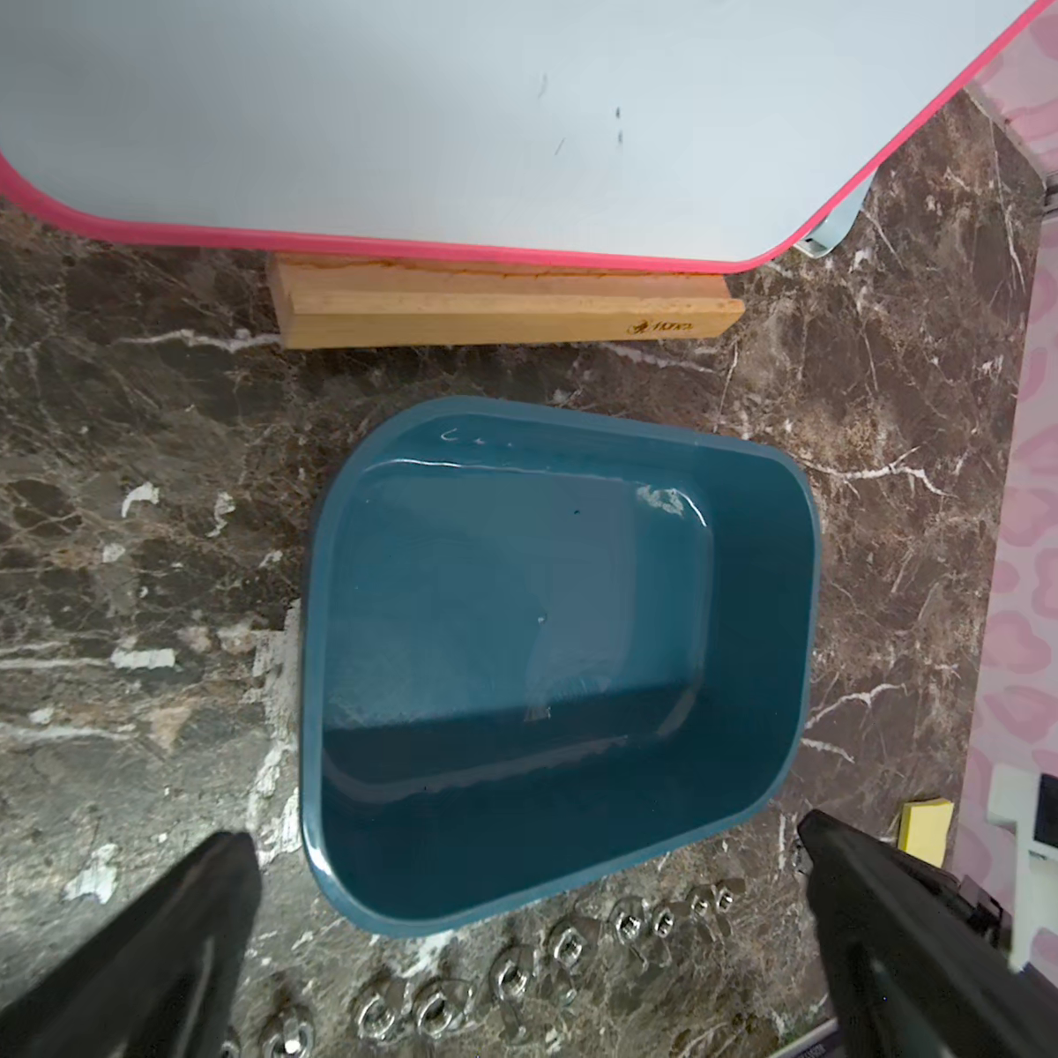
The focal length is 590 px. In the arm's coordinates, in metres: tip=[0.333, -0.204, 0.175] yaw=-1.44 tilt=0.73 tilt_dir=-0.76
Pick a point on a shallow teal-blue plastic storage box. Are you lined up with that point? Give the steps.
Shallow teal-blue plastic storage box: at (561, 614)
Spot straight below the gripper: (295, 656)
Offset right in the image ≈ 0.122 m
Offset up in the image ≈ 0.003 m
Image right, in the arm's axes = (cos(yaw), sin(yaw)) = (cos(-1.44), sin(-1.44)) = (0.130, -0.991)
Image up, in the arm's axes = (-sin(yaw), cos(yaw)) = (0.991, 0.130)
Move = offset right * image right + offset up * image up = 0.122 * (0.130, -0.991) + 0.003 * (0.991, 0.130) = (0.019, -0.121) m
New position = tip + move = (0.333, -0.204) + (0.019, -0.121) = (0.352, -0.325) m
Distance to move = sqrt(0.019^2 + (-0.121)^2) = 0.122 m
Lined up (within 0.02 m)? 0.122 >= 0.02, so no
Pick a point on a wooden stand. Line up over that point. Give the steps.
Wooden stand: at (349, 302)
Spot straight below the gripper: (295, 656)
Offset right in the image ≈ 0.001 m
Offset up in the image ≈ 0.108 m
Image right, in the arm's axes = (cos(yaw), sin(yaw)) = (cos(-1.44), sin(-1.44)) = (0.130, -0.991)
Image up, in the arm's axes = (-sin(yaw), cos(yaw)) = (0.991, 0.130)
Move = offset right * image right + offset up * image up = 0.001 * (0.130, -0.991) + 0.108 * (0.991, 0.130) = (0.107, 0.013) m
New position = tip + move = (0.333, -0.204) + (0.107, 0.013) = (0.440, -0.191) m
Distance to move = sqrt(0.107^2 + 0.013^2) = 0.108 m
Lined up before the move (within 0.02 m)? 0.108 >= 0.02, so no
